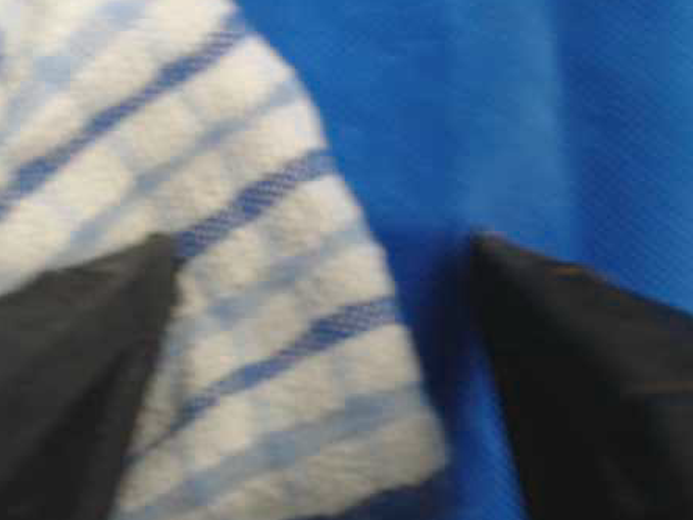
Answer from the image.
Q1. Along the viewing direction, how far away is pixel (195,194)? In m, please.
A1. Its depth is about 0.22 meters.

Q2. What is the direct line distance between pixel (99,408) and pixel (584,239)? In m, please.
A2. My estimate is 0.08 meters.

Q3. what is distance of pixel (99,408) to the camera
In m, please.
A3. That's 0.14 meters.

